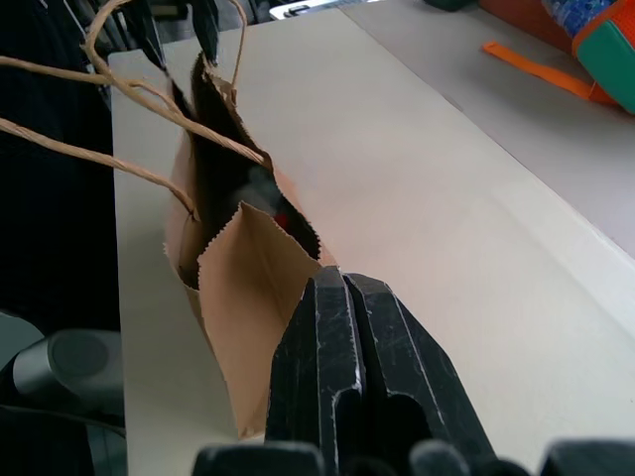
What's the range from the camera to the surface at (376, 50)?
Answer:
Looking through the camera, the surface at (376, 50) is about 52.1cm away.
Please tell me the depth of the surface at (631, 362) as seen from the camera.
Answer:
In camera coordinates, the surface at (631, 362) has a depth of 23.4cm.
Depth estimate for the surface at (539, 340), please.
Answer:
The estimated depth of the surface at (539, 340) from the camera is 24.9cm.
